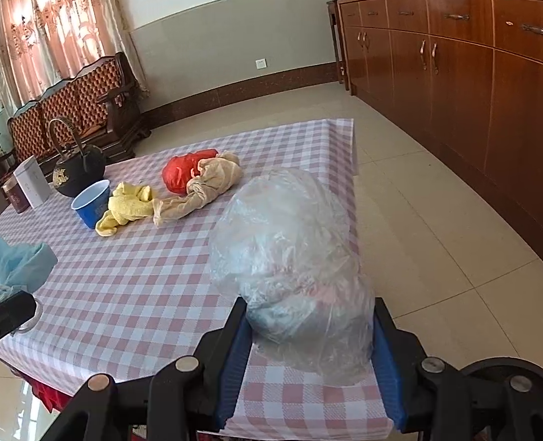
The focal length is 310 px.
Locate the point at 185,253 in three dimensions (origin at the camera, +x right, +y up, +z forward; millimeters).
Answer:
(-102, -38, 352)

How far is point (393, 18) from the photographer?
1.149 metres

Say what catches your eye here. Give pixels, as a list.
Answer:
- clear crumpled plastic bag (290, 252)

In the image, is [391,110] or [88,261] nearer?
[88,261]

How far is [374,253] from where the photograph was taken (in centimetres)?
88.8

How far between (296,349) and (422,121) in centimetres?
143.2

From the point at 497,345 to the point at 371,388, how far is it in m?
0.603

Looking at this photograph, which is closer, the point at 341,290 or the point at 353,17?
the point at 341,290

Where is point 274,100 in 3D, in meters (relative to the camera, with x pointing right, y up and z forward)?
(0.004, 1.019, 2.478)

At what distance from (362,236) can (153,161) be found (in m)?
0.662

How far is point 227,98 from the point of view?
2639 mm

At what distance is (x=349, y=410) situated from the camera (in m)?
0.176

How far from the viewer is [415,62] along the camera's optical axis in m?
1.119

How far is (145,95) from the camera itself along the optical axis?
2500 mm

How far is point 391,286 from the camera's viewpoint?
77.6 cm

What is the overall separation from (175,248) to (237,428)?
222mm

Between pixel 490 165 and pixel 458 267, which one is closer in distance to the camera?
pixel 458 267

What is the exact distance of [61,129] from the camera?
2.336 m
